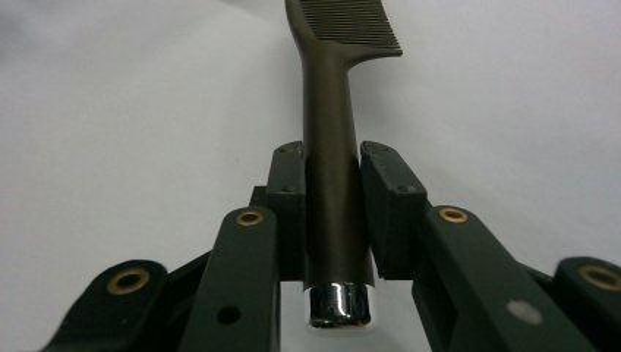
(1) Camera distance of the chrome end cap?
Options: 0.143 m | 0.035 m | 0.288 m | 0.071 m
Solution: 0.071 m
